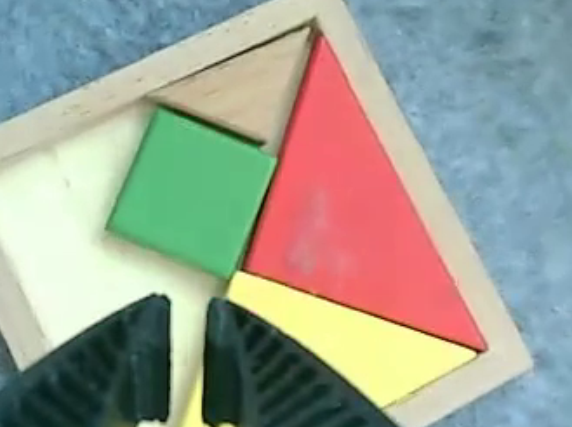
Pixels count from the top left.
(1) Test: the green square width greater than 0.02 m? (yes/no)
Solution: yes
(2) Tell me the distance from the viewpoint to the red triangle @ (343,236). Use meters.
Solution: Looks like 0.205 m.
